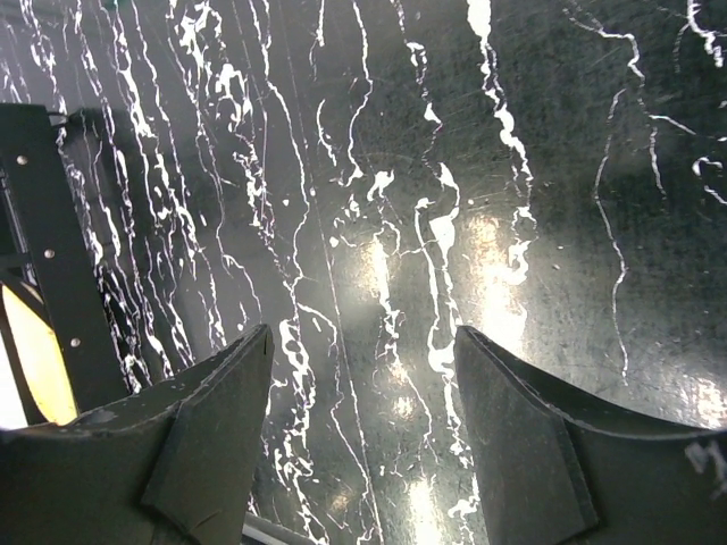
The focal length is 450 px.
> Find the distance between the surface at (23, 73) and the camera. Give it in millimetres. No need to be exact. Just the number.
519
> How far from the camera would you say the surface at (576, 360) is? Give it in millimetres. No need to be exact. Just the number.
219
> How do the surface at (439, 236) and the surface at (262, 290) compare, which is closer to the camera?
surface at (439, 236)
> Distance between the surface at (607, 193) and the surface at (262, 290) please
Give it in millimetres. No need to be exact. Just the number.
247
